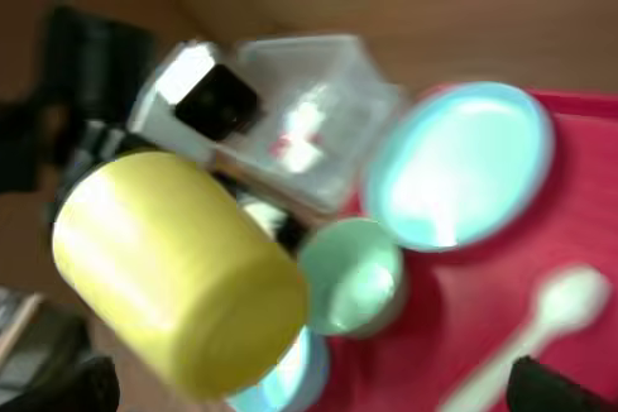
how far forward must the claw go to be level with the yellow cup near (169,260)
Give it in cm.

6.5 cm.

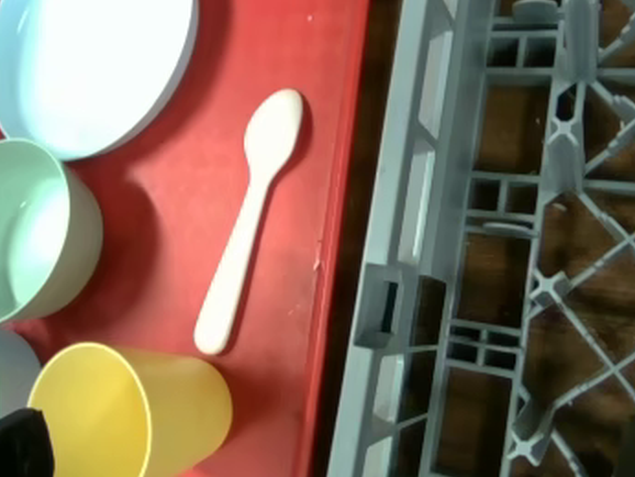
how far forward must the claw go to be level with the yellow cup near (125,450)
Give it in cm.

15.5 cm.

